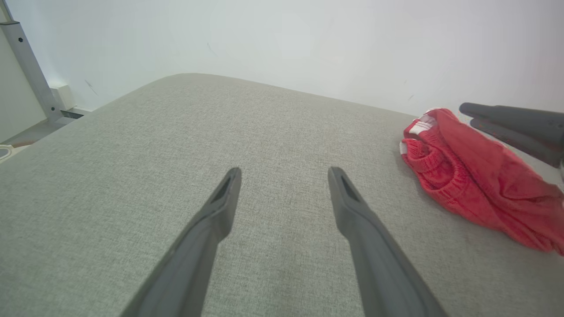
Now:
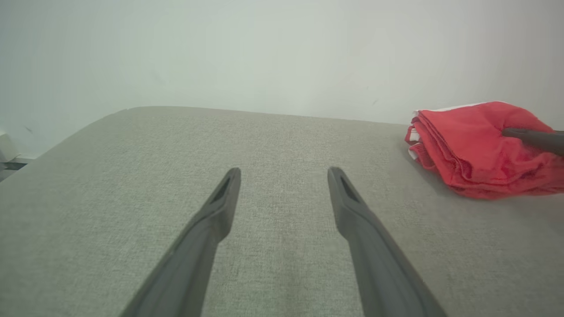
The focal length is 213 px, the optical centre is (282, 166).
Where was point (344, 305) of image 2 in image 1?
hidden
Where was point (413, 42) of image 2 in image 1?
[462, 41]
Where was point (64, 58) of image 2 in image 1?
[130, 21]
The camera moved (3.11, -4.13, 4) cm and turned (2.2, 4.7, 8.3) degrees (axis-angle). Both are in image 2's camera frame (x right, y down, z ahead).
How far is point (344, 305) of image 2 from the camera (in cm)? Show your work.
Same point in image 1: hidden, so can't triangulate
Estimated depth ≈ 15.5 cm
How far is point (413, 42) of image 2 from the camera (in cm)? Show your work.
Same point in image 1: (462, 41)
Lens distortion: too large to triangulate
Estimated depth ≈ 51.4 cm
